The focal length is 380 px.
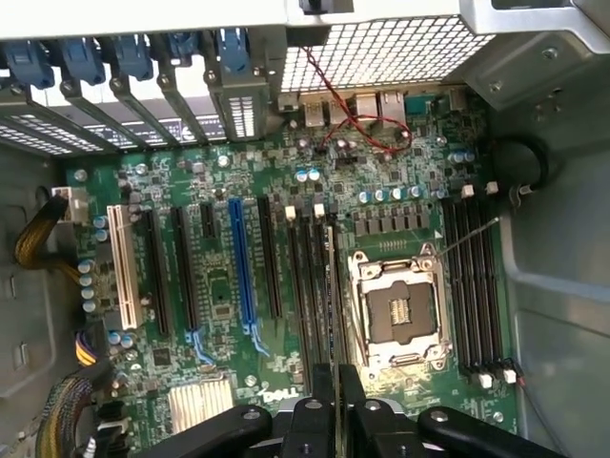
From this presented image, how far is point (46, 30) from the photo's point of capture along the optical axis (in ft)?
0.397

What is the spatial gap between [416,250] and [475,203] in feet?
0.192

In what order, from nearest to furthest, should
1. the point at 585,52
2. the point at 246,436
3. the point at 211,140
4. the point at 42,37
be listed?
the point at 246,436 → the point at 42,37 → the point at 585,52 → the point at 211,140

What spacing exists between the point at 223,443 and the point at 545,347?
0.893 feet

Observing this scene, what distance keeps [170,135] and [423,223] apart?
7.67 inches

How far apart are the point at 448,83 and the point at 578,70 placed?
0.093 metres

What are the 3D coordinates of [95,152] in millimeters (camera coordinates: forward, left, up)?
(258, 145, 56)

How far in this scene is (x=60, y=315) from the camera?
9.77 inches

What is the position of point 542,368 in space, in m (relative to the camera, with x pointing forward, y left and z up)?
(0.276, -0.177, -0.101)

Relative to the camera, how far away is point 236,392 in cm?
28.2

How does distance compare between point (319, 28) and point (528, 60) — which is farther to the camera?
point (528, 60)

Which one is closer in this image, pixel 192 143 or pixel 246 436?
pixel 246 436

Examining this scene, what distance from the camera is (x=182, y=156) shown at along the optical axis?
0.275m

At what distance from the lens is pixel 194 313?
0.880 ft

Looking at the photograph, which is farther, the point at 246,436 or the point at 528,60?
the point at 528,60

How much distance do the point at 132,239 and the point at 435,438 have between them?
0.800 ft

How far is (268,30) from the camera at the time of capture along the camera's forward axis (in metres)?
0.164

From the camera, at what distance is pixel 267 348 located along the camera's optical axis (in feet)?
0.933

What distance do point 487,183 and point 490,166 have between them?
14 mm

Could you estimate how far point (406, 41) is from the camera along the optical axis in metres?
0.192

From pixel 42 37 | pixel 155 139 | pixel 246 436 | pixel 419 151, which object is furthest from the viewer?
pixel 419 151

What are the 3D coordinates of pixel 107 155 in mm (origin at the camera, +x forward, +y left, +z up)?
(268, 142, 56)

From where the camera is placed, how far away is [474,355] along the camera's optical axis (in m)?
0.299
